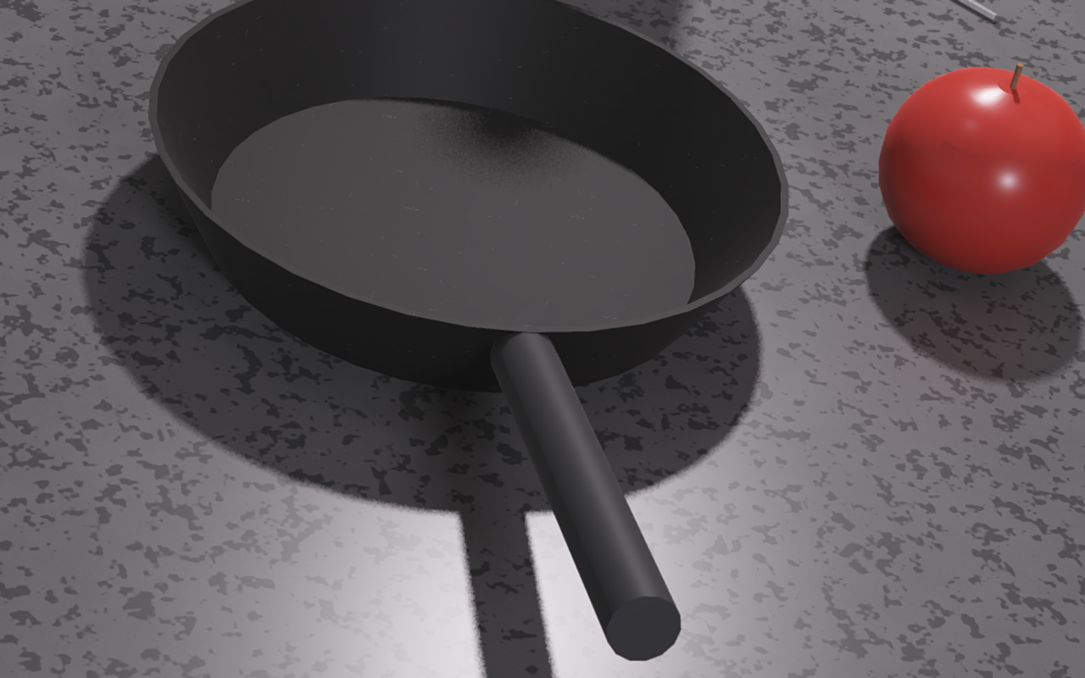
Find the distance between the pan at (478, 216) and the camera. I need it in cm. around 99.8 centimeters
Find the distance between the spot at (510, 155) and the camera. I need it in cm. around 103.8 centimeters
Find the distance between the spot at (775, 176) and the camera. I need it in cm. around 98.4 centimeters
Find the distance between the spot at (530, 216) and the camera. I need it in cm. around 100.5 centimeters
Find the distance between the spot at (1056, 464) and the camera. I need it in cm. around 94.3 centimeters
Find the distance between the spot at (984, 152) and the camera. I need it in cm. around 98.7 centimeters
